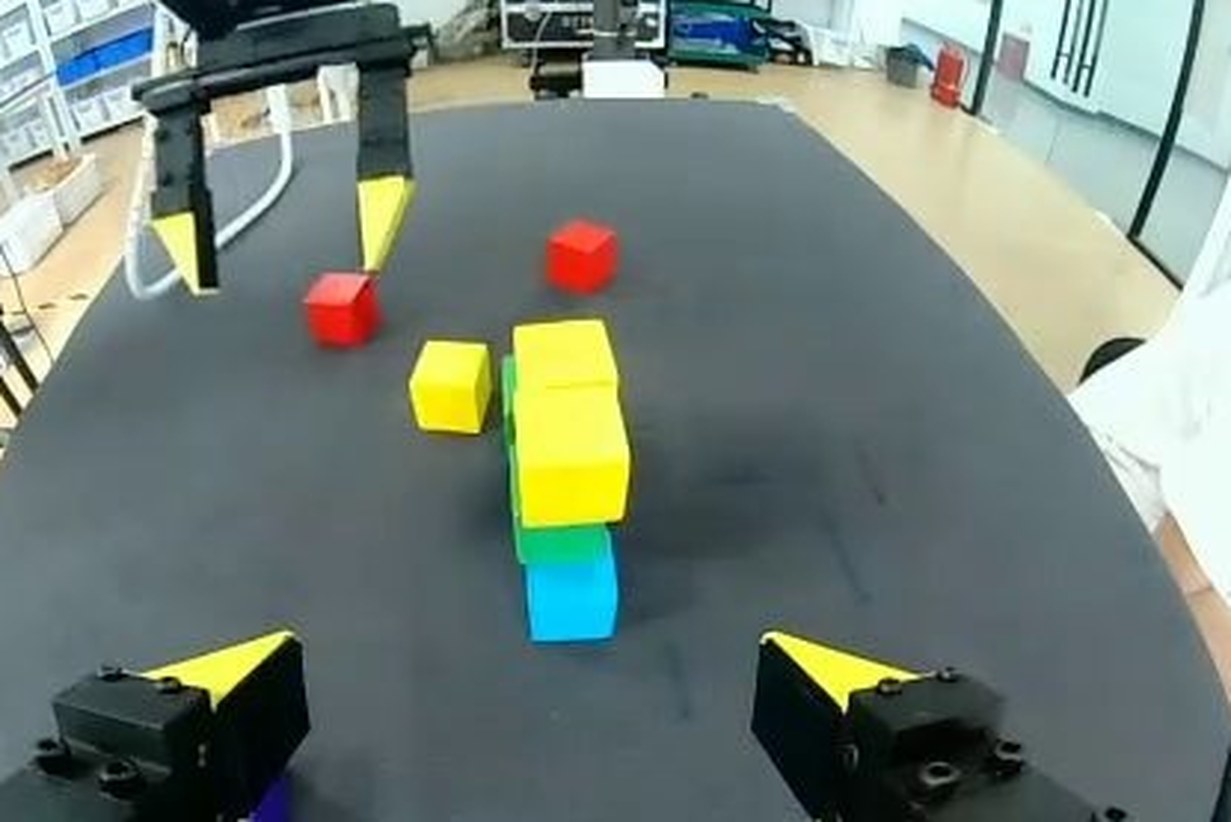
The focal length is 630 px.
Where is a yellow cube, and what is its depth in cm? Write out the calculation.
Location: (452, 387)
Edge pixels: (450, 342), (450, 428)
Apparent size = 428 - 342 = 86 px
True size: about 4.0 cm
Depth = focal length * true size / apparent size = 630 * 4.0 / 86 = 29.3 cm
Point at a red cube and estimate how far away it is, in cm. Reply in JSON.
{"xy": [582, 253], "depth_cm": 35.5}
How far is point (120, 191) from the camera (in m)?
2.505
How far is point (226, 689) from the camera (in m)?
0.075
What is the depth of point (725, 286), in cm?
37.0
